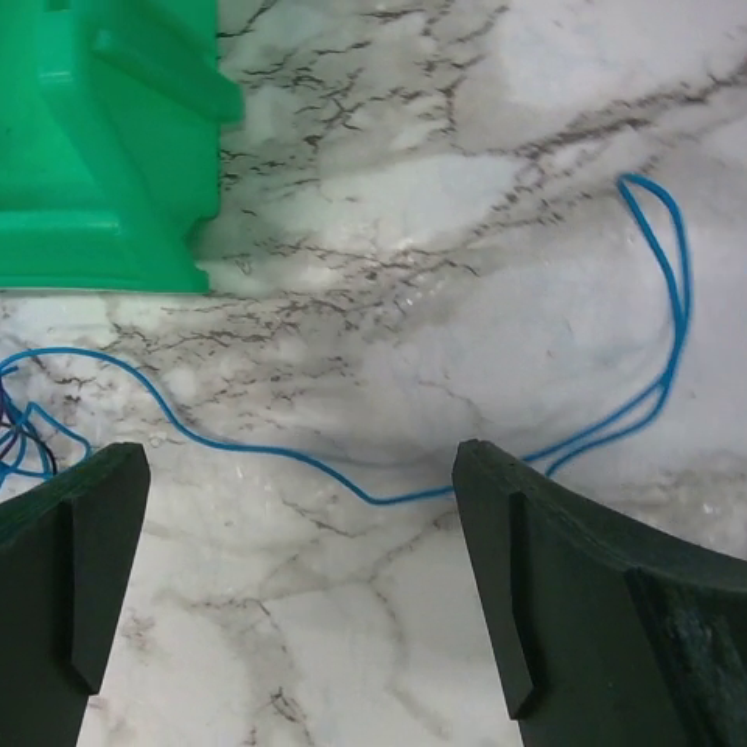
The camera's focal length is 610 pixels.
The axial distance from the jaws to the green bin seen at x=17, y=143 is 12.0 centimeters.
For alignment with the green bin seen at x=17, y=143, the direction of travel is left.
